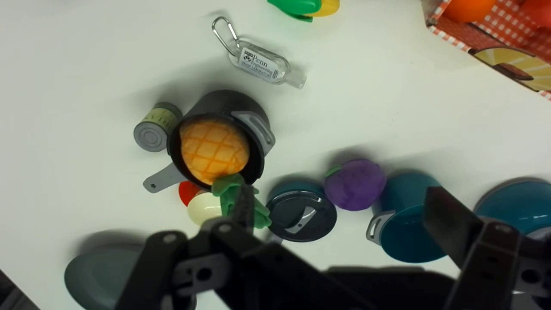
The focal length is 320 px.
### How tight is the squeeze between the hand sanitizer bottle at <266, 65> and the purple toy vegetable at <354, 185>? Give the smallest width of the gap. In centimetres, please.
12

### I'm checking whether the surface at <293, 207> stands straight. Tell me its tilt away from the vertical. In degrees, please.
87

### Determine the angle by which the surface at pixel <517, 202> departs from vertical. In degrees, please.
18

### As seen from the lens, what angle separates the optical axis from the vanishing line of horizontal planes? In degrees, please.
57

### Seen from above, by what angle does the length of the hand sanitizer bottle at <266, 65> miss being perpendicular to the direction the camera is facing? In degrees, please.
29

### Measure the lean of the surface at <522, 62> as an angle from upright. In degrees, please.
37

